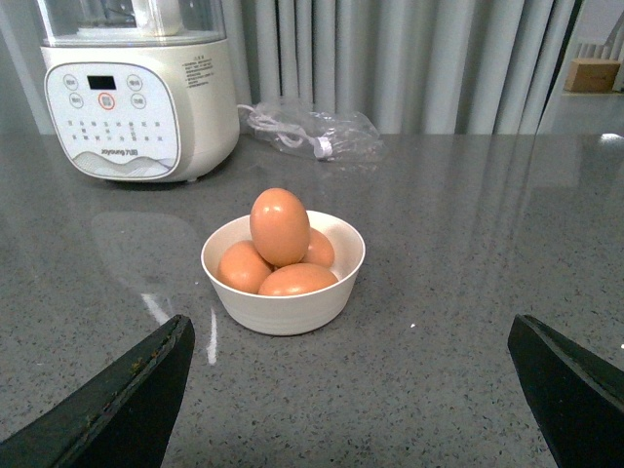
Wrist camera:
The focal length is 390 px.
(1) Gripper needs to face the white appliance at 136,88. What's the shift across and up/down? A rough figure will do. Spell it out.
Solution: Left eight inches / up zero inches
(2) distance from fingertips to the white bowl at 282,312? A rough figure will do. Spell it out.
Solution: Six inches
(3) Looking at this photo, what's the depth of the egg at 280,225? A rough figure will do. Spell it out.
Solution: Ten inches
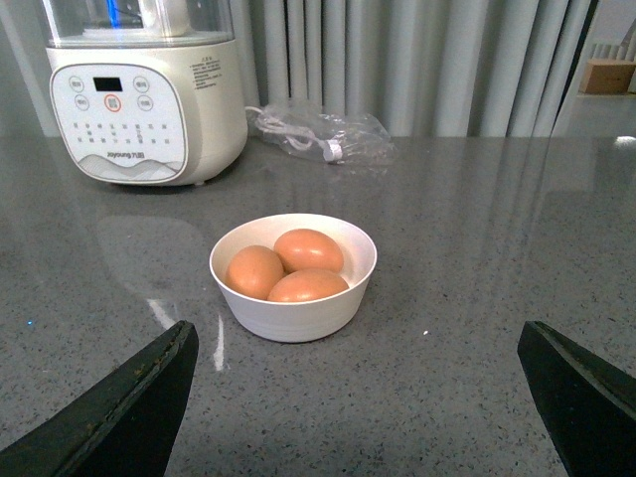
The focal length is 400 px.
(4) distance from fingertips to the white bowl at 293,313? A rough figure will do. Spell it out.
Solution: Six inches
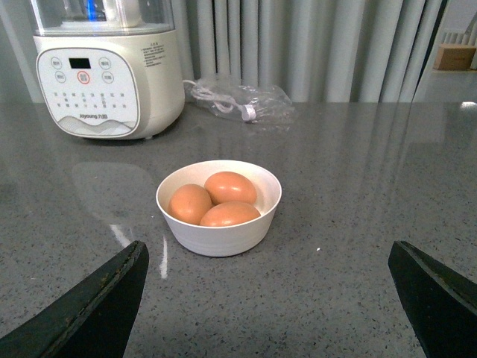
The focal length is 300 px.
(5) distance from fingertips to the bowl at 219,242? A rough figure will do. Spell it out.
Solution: Six inches
